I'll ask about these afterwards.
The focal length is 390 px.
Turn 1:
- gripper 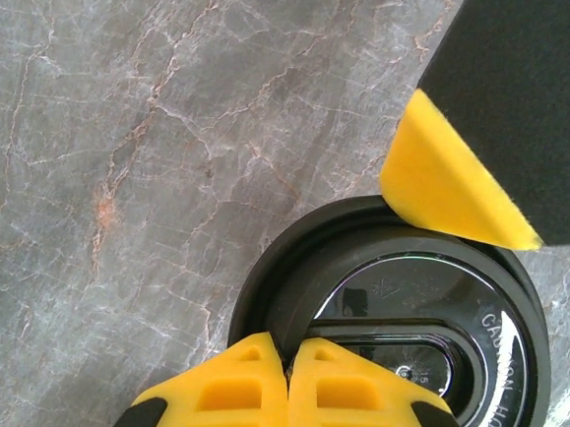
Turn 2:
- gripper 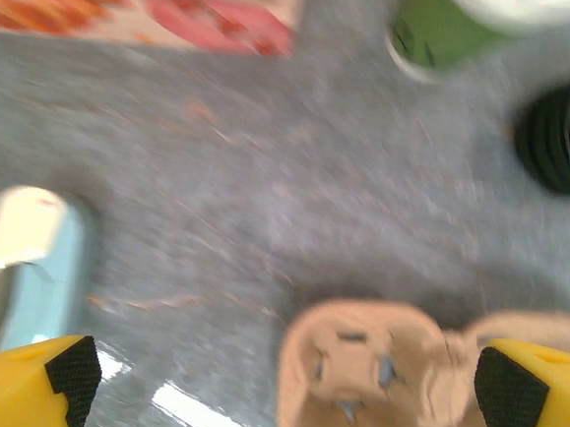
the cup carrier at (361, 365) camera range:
0.274 m
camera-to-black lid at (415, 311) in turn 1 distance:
0.094 m
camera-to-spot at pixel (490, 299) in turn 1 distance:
0.095 m
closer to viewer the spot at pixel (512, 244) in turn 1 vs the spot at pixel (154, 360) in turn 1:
the spot at pixel (512, 244) in turn 1
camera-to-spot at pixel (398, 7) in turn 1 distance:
0.214 m
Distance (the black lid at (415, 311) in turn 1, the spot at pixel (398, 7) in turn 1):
0.186 m
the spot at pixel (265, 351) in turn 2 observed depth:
0.272 m
